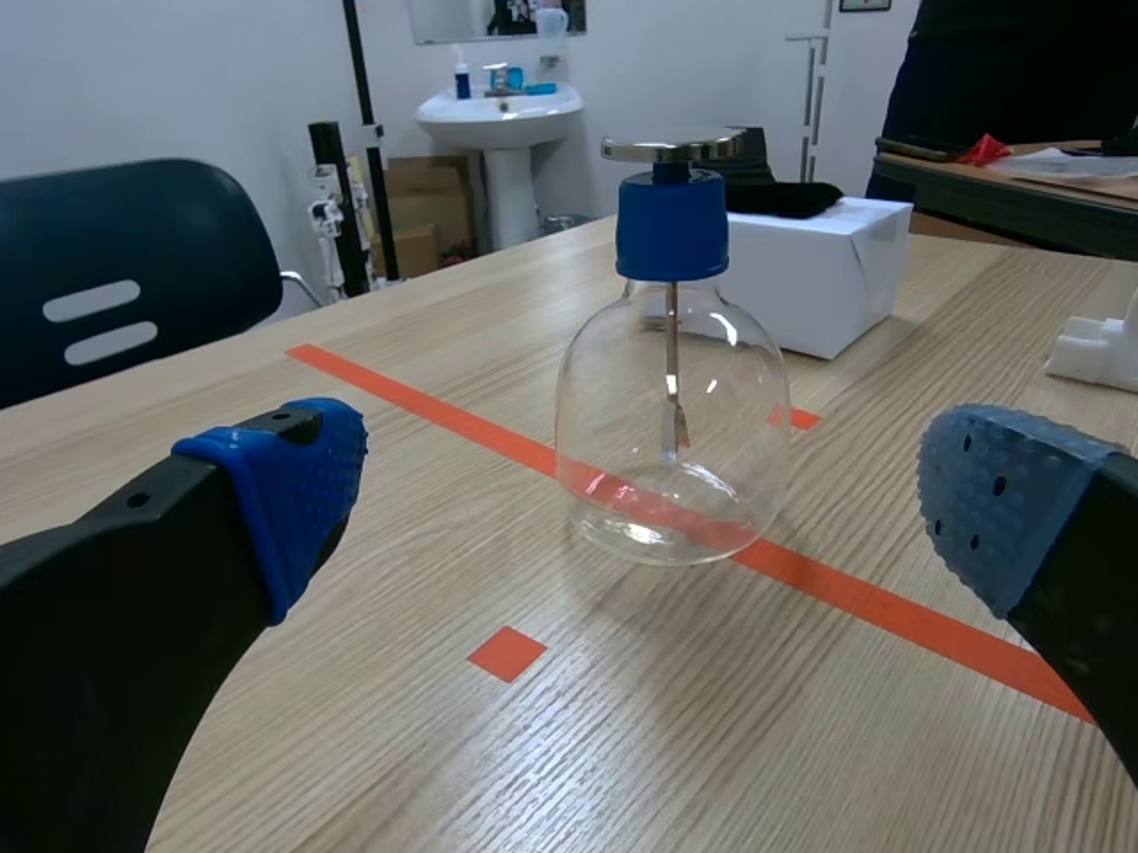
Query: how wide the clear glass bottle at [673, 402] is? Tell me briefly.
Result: I'd say 3.3 inches.
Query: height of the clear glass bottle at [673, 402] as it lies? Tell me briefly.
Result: It stands 4.0 inches high.
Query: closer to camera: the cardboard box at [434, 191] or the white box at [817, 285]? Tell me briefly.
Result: Should be the white box.
